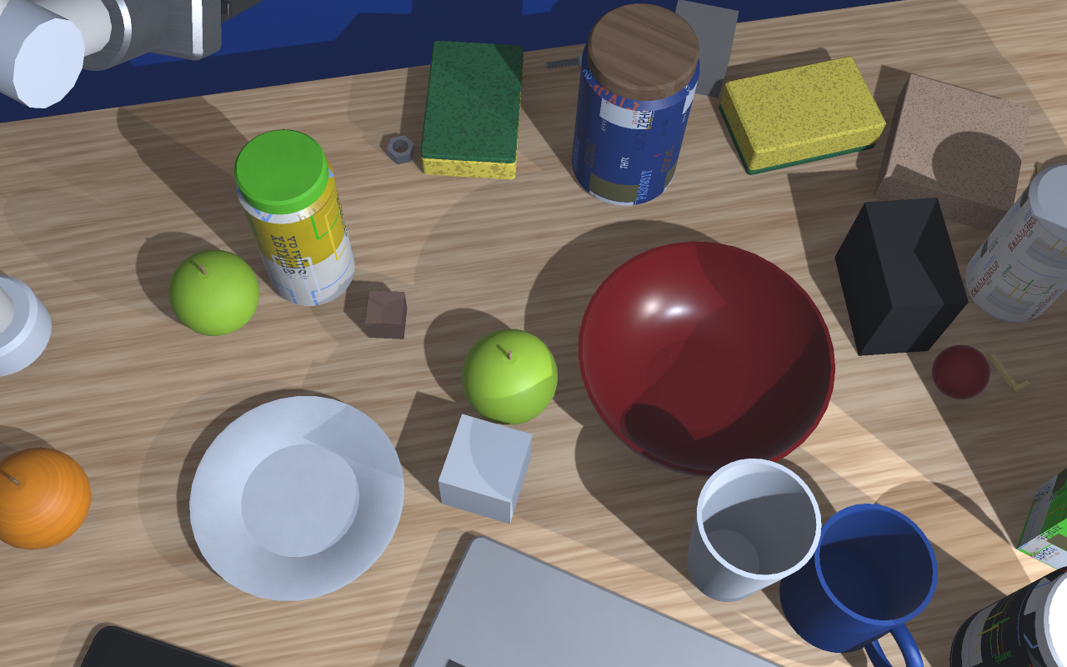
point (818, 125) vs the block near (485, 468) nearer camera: the block near (485, 468)
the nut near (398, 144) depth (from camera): 884 mm
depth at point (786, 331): 793 mm
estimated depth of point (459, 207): 864 mm
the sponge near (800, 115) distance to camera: 872 mm
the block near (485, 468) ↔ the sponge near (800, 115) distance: 391 mm
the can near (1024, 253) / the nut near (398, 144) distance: 478 mm
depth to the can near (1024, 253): 760 mm
